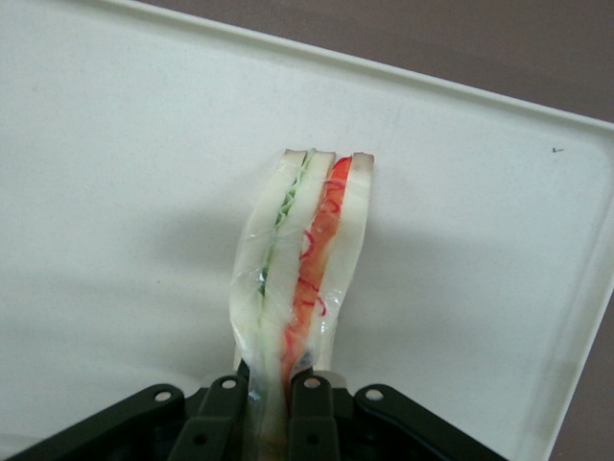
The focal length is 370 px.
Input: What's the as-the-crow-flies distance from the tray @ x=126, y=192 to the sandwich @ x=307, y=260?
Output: Approx. 11.7 cm.
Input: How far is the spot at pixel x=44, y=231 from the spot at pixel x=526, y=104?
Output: Approx. 27.0 cm.
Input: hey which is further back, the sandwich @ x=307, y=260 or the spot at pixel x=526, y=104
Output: The spot at pixel x=526, y=104.
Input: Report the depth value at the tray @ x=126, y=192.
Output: Approx. 19.8 cm.
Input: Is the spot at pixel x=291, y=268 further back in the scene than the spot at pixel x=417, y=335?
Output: No.
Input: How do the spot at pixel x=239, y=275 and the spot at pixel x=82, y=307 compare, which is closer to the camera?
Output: The spot at pixel x=239, y=275.
